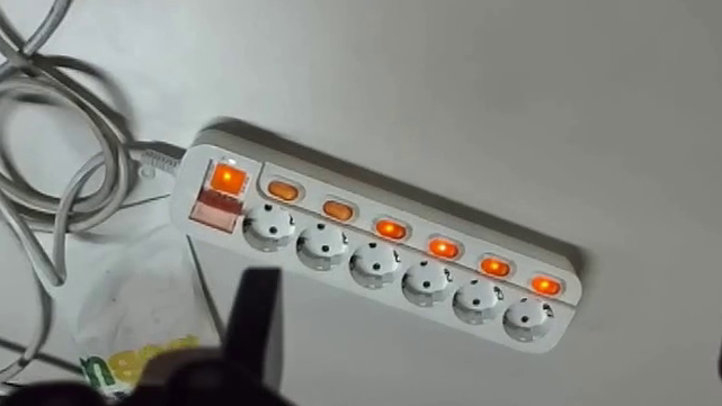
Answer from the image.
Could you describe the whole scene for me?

A white power strip with a row of round sockets and orange switches lies at an angle on a plain pale surface. A coiled light-coloured cable is on the left, with a crumpled whitish item bearing green and yellow lettering below it. Dark, blurry parts, probably of the gripper, show at the bottom edge.

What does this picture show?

It shows a multi-socket extension lead with some glowing orange switches, seen from above on a pale surface.

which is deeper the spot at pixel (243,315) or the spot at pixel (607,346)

the spot at pixel (607,346)

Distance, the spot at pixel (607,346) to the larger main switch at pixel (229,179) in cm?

about 34.3cm

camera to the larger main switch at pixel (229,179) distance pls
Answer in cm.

about 59.4cm

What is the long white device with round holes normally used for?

Powering several electrical devices

